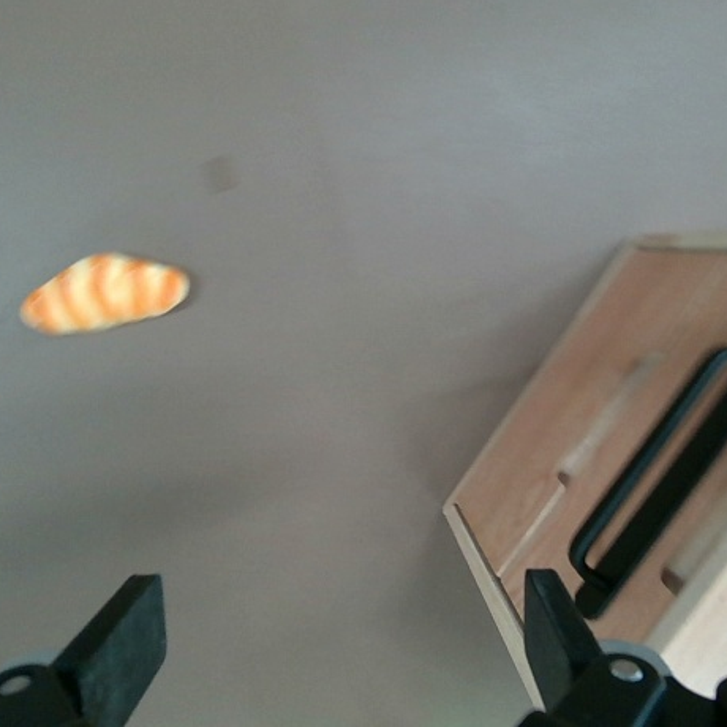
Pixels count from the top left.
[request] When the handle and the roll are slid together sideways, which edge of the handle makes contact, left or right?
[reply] left
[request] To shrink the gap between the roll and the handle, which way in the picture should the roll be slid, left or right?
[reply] right
